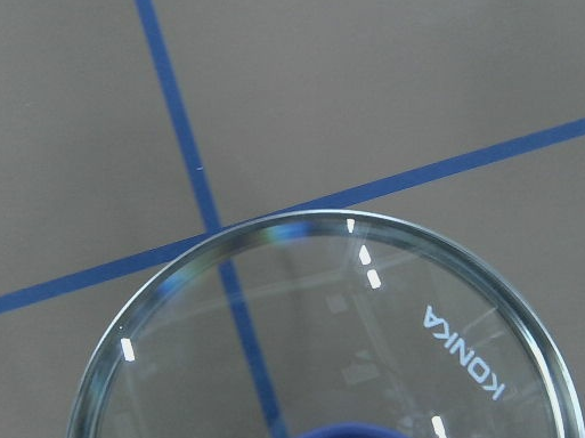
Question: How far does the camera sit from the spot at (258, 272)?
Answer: 297 mm

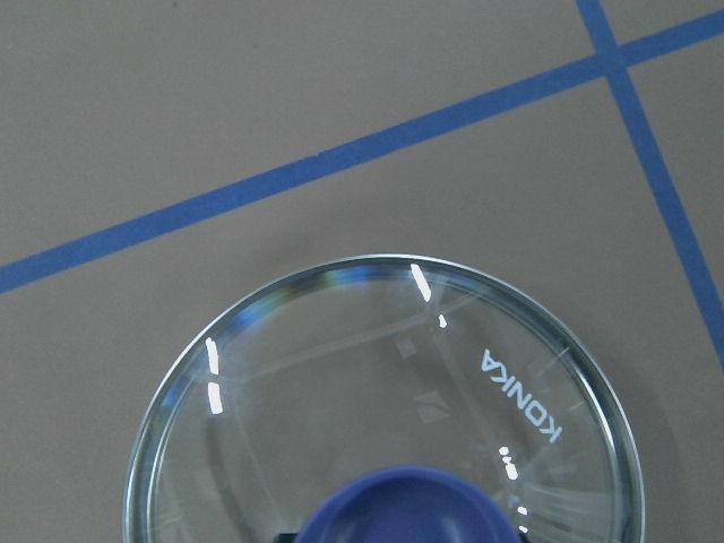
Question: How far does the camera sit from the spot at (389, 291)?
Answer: 207 mm

